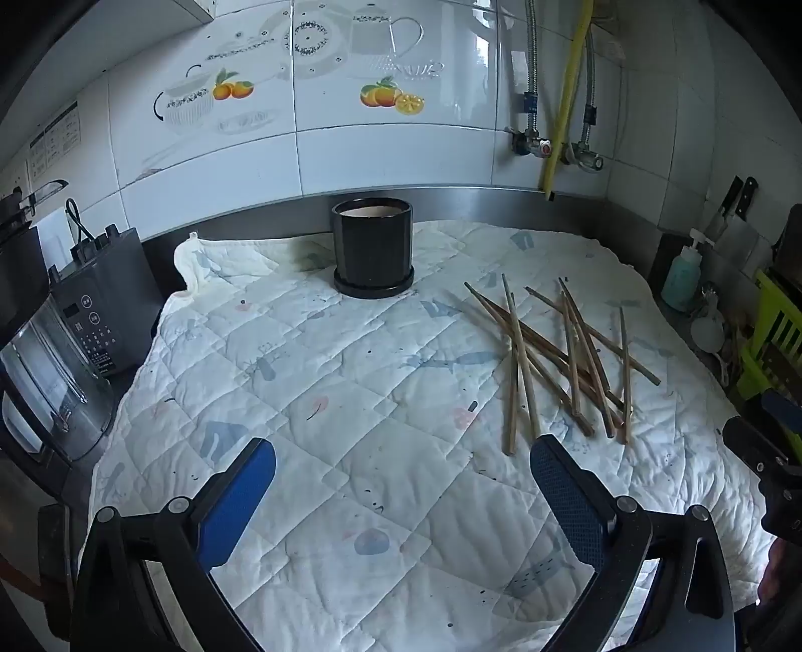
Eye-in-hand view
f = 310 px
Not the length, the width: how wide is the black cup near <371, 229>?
97 millimetres.
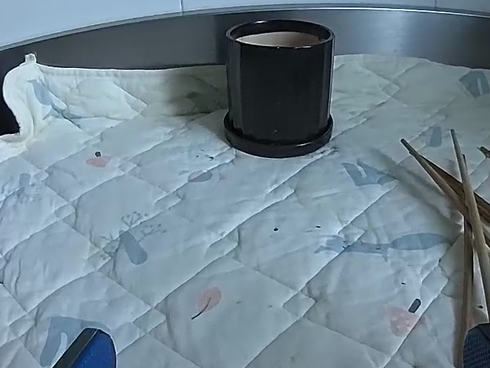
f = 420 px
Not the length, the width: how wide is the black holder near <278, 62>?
98 millimetres.
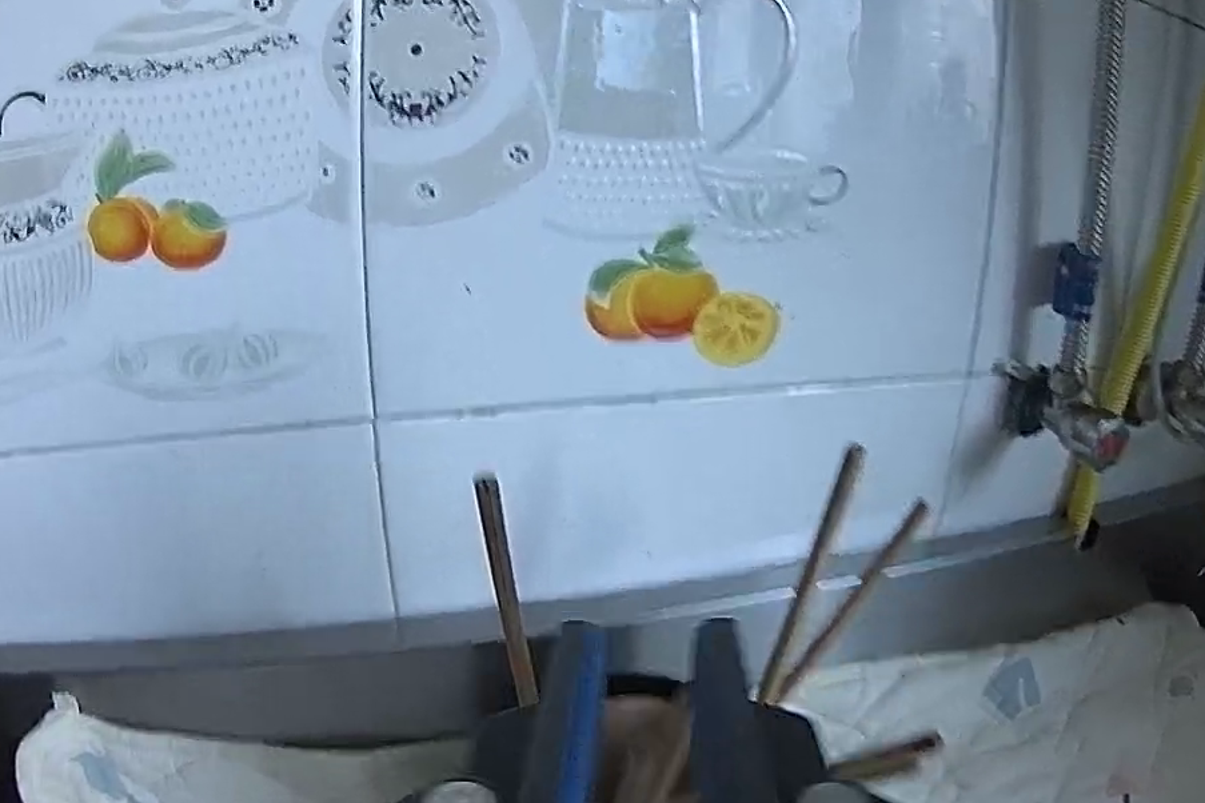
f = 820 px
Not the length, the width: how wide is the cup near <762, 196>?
43 millimetres.
